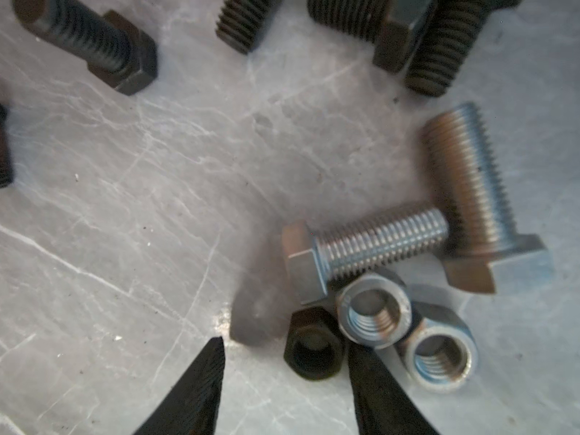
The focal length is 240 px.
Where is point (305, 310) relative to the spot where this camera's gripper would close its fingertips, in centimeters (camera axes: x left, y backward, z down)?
(-0.9, -0.1, -1.4)

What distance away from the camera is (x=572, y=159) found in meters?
0.079

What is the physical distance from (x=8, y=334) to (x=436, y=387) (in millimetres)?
194

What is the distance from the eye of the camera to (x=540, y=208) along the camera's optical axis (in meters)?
0.082

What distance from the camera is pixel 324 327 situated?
0.088 meters

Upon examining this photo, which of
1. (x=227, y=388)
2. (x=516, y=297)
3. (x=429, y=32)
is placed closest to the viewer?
(x=429, y=32)

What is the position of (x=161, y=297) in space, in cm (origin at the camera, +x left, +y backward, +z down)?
(5.6, -10.6, 3.2)

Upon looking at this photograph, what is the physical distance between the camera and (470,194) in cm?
7.1

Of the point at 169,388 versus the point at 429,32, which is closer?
the point at 429,32

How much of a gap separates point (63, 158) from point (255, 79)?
88 millimetres

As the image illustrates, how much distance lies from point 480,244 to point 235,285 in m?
0.085

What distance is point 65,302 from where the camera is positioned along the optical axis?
11.3 cm

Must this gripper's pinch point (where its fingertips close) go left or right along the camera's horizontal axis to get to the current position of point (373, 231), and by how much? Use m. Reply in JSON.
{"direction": "right", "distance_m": 0.028}

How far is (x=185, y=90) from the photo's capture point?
3.55 inches

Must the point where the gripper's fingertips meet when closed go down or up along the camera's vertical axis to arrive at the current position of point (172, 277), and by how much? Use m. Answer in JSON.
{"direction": "up", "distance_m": 0.025}

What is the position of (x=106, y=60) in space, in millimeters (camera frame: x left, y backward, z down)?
(60, -77, -48)

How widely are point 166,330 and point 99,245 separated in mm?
46

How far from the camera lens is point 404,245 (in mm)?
77

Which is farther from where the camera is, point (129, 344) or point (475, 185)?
point (129, 344)

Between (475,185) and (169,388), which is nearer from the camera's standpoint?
(475,185)

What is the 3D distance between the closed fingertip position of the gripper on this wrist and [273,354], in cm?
1.1

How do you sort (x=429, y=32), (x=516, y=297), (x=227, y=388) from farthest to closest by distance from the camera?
(x=227, y=388)
(x=516, y=297)
(x=429, y=32)

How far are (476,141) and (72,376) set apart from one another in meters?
0.191

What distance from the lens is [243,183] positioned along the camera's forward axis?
0.306 ft

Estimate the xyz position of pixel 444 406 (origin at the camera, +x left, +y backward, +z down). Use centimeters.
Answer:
(-6.1, -9.8, 6.9)

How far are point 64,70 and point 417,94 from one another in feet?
0.442

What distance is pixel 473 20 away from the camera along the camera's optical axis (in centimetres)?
6.4
